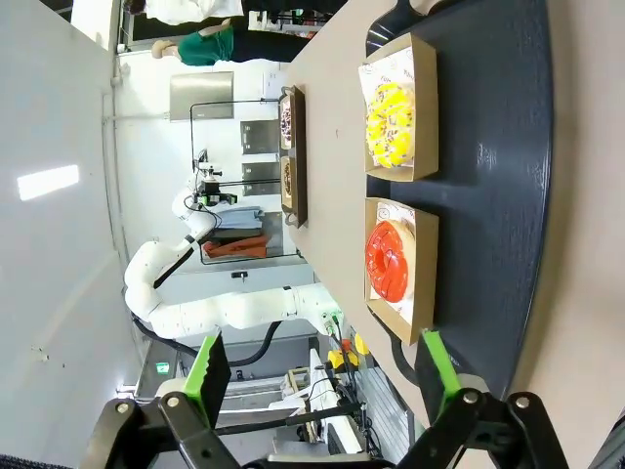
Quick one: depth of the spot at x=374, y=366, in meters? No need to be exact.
Roughly 0.92 meters from the viewpoint.

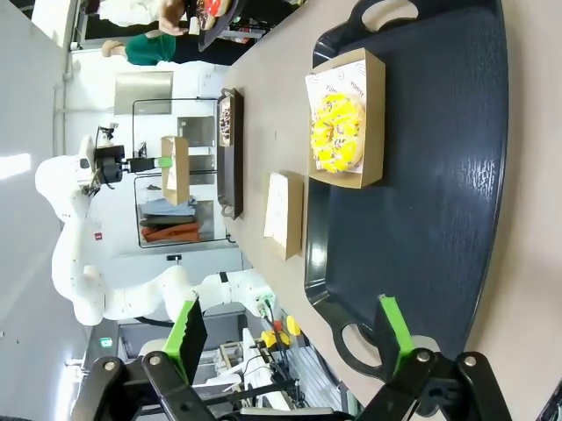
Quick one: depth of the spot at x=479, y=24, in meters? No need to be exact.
Roughly 0.19 meters from the viewpoint.

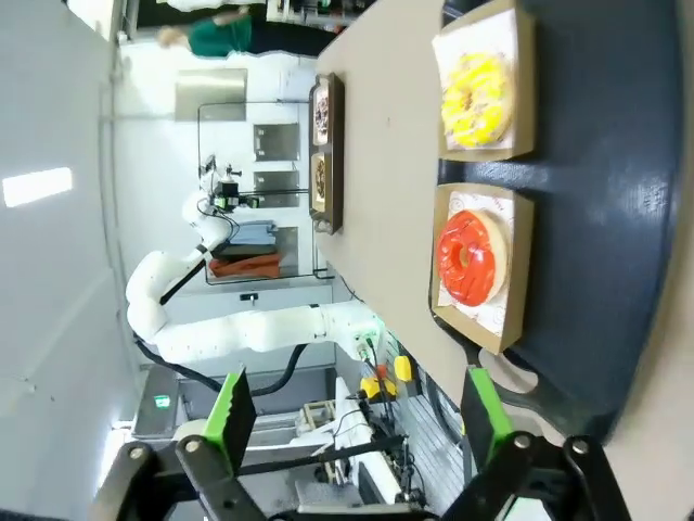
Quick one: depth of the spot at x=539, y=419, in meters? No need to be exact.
Roughly 0.29 meters from the viewpoint.

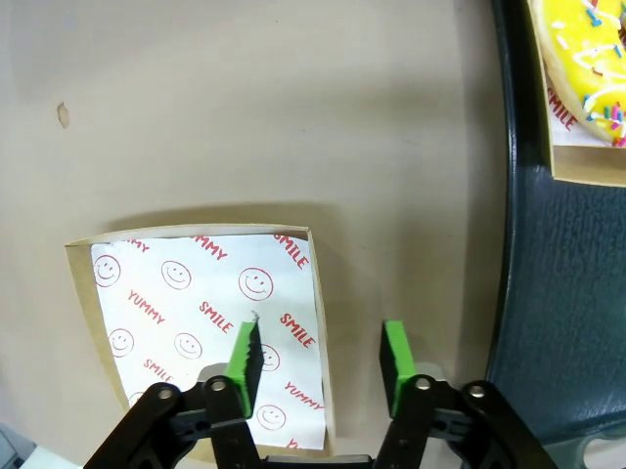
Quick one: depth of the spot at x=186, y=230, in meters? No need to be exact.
Roughly 0.16 meters from the viewpoint.

